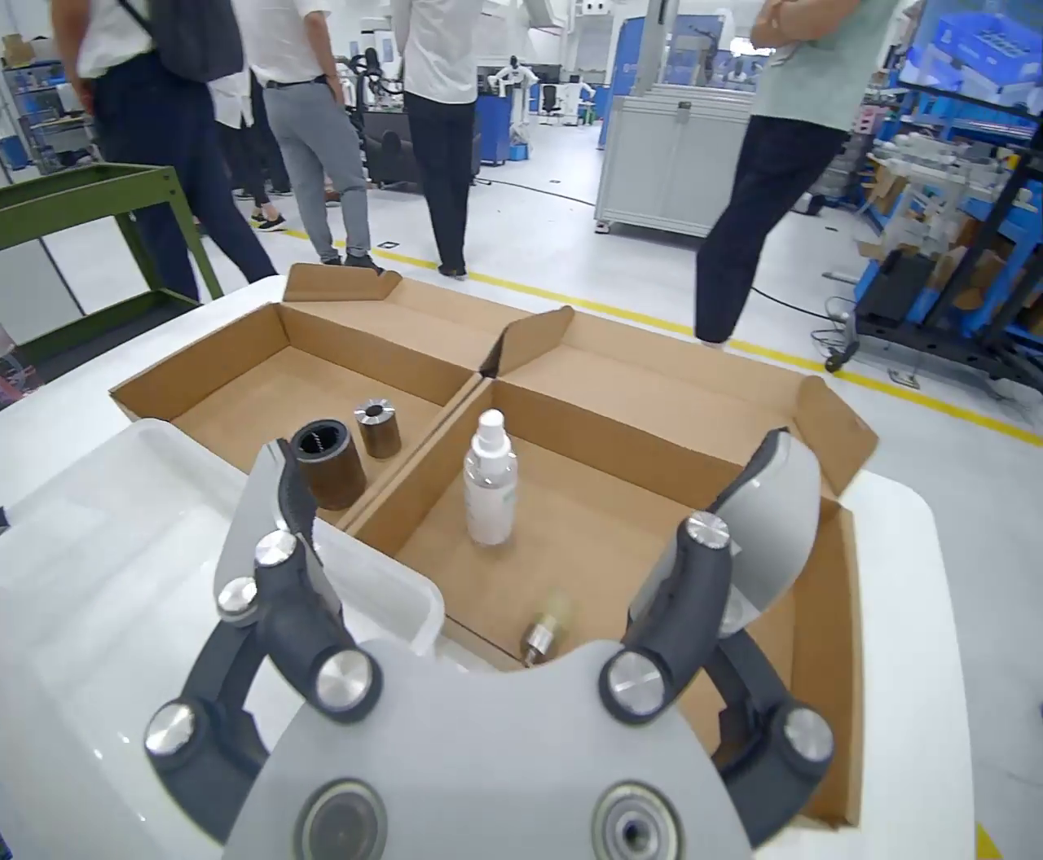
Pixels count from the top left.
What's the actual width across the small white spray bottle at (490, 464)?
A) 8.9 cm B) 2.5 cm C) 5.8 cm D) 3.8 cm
D)

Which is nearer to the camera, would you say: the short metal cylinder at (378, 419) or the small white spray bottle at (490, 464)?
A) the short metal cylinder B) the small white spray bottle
B)

